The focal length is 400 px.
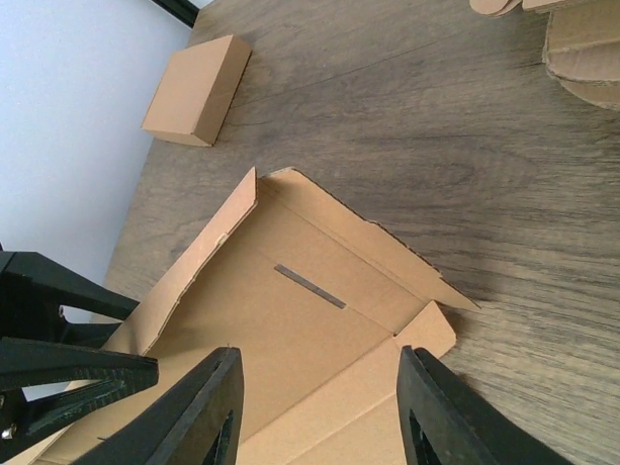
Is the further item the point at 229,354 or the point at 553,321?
the point at 553,321

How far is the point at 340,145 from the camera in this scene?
0.327 meters

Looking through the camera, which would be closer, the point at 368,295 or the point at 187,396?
the point at 187,396

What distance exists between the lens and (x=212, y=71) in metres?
0.483

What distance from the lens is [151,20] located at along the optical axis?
0.709 meters

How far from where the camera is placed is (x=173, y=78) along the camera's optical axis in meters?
0.579

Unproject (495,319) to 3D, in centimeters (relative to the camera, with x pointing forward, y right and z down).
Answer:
(20.2, 9.6, 4.5)

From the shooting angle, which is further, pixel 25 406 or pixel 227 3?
pixel 227 3

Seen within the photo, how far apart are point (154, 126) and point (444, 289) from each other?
50.8cm

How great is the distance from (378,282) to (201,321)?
0.319 feet

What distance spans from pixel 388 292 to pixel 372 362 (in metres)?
0.056

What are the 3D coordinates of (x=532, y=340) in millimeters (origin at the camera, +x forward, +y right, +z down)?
(188, 107, 52)

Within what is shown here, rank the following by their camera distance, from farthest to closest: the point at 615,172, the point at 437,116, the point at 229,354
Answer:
the point at 437,116 > the point at 615,172 > the point at 229,354

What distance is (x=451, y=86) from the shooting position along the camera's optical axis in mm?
264

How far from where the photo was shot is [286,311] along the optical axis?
0.218m

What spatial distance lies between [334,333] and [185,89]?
0.427 m

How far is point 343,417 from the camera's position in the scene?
0.248 m

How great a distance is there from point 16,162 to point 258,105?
414mm

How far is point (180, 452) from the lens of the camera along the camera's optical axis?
61 mm

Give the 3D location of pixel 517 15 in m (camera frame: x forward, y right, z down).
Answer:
(0.245, 0.131, -0.137)

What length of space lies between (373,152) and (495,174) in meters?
0.097

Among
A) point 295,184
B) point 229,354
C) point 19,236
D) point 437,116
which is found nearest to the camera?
point 229,354

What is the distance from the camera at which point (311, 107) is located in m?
0.372
